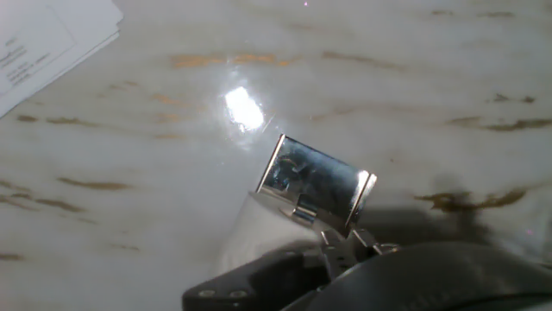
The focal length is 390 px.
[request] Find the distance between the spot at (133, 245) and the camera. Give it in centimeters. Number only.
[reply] 38.6
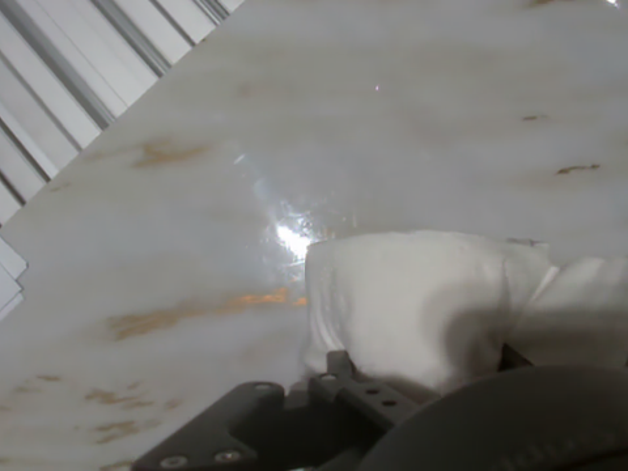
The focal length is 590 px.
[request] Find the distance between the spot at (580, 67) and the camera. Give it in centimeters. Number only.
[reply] 32.6
